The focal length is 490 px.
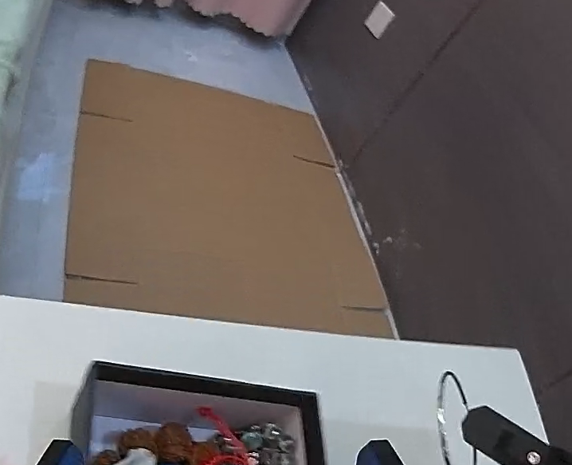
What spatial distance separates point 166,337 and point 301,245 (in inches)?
31.20

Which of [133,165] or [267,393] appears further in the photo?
[133,165]

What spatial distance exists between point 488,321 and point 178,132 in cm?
76.4

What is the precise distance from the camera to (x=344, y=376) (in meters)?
0.30

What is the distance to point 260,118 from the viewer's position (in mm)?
1293

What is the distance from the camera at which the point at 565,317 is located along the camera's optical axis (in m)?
0.70

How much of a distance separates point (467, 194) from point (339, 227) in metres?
0.33

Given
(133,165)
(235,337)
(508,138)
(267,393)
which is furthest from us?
(133,165)

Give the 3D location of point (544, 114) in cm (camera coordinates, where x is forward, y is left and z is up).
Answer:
(79.3, -47.3, 23.0)

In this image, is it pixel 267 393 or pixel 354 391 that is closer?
pixel 267 393

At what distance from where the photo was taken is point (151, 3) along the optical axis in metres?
1.47

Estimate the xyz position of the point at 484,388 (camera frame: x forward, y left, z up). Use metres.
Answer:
(0.366, -0.167, -0.120)

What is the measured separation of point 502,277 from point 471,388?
1.739 feet

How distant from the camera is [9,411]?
185mm

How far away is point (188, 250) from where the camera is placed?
2.898 feet

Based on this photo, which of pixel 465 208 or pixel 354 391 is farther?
pixel 465 208

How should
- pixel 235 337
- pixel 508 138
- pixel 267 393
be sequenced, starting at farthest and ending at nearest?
pixel 508 138
pixel 235 337
pixel 267 393

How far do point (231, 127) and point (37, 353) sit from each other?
3.419 ft

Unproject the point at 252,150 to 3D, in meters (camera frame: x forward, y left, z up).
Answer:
(1.177, 0.076, 0.199)

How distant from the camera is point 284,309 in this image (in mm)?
908

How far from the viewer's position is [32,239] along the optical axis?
73.4 centimetres

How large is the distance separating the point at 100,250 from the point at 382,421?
63.0cm

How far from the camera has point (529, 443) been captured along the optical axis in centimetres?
16.7
